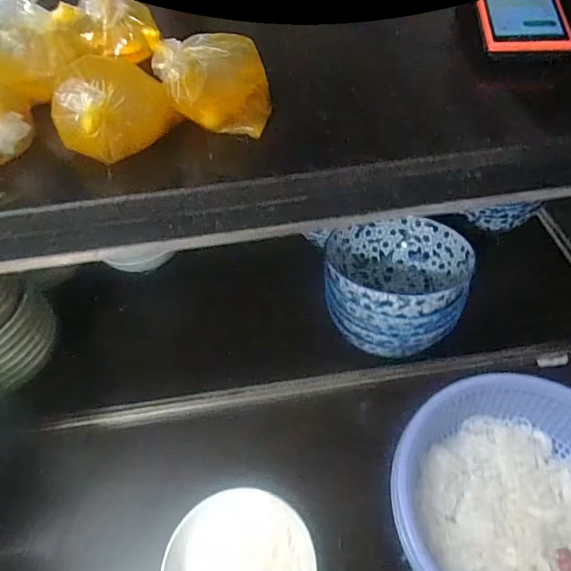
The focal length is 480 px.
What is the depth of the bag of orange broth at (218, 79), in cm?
45.9
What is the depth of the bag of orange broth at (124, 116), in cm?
43.8
